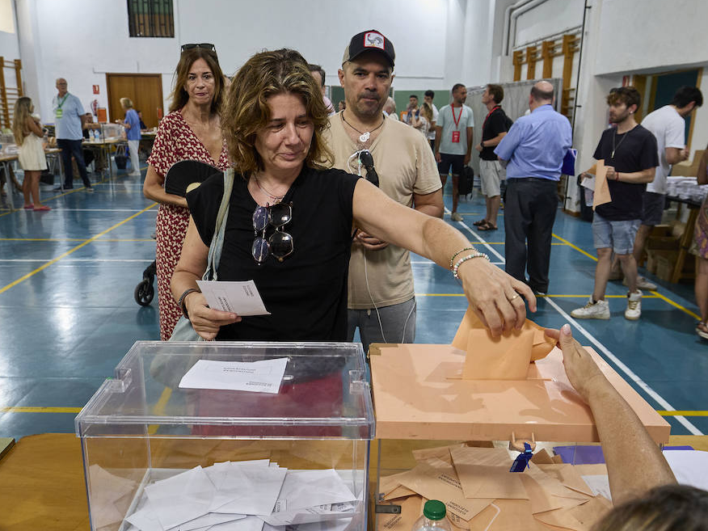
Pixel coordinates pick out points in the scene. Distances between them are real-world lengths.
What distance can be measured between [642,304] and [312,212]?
4.66 meters

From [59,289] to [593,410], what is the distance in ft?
18.2

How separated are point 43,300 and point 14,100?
13.4 metres

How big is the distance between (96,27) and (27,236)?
457 inches

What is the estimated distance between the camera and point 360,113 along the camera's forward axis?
2.43m

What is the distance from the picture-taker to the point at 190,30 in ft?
56.3

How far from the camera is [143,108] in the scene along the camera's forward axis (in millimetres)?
17819

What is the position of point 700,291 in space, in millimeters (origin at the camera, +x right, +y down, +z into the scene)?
(2703, 204, 4633)

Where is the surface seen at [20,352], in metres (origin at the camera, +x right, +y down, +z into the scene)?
(-2.41, 0.63, 4.19)

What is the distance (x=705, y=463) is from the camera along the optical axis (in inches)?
60.1

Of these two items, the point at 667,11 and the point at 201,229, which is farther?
the point at 667,11

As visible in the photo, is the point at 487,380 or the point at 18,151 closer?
the point at 487,380

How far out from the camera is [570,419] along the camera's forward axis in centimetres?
112

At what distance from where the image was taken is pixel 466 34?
16.3 m

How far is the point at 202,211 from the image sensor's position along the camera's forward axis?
1.74 meters

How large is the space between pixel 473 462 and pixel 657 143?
4.84 meters

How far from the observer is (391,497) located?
4.13ft

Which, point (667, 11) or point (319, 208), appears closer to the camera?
point (319, 208)

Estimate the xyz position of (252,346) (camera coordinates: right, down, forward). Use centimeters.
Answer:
(-25, 20, 145)

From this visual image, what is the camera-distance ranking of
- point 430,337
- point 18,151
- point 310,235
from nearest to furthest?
1. point 310,235
2. point 430,337
3. point 18,151

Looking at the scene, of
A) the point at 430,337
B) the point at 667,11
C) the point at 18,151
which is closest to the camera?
the point at 430,337

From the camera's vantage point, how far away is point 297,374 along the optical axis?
51.4 inches

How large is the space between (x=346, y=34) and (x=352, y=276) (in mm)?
16425
